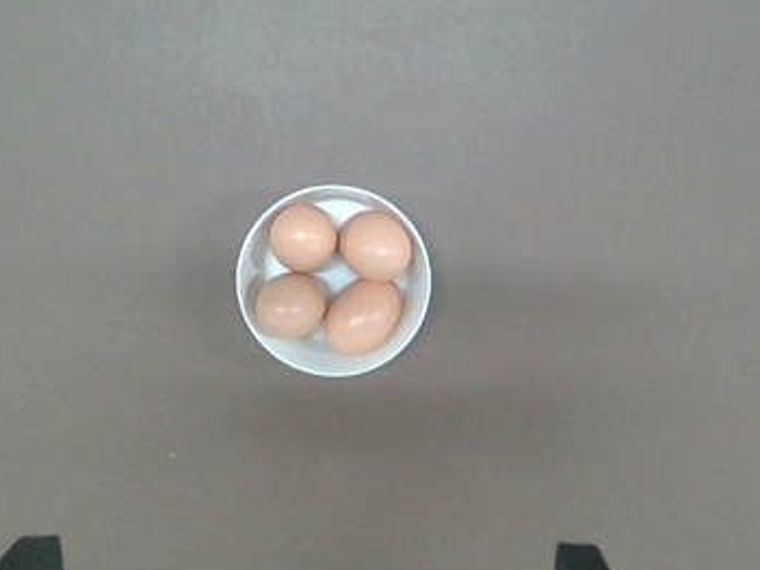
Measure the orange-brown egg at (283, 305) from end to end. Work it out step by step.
Actual span ≈ 4.2 cm
Opposite edges: (256, 305), (325, 305)
Span in pixels = 325 - 256 = 69 px
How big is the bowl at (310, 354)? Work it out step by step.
Actual span ≈ 12.0 cm
Opposite edges: (237, 280), (429, 280)
Span in pixels = 429 - 237 = 192 px
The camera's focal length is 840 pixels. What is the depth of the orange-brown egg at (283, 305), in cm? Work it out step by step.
Distance from the camera = focal length · actual span / span in pixels = 840 · 4.2 / 69 = 51.1 cm
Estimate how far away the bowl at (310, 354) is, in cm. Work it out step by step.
Distance from the camera = focal length · actual span / span in pixels = 840 · 12.0 / 192 = 52.5 cm
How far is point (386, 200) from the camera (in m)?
0.551
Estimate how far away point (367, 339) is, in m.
0.520
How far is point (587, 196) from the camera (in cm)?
55.1
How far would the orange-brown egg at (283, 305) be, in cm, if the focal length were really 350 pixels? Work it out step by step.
Distance from the camera = focal length · actual span / span in pixels = 350 · 4.2 / 69 = 21.3 cm
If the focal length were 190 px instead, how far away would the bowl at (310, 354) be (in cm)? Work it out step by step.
Distance from the camera = focal length · actual span / span in pixels = 190 · 12.0 / 192 = 11.9 cm
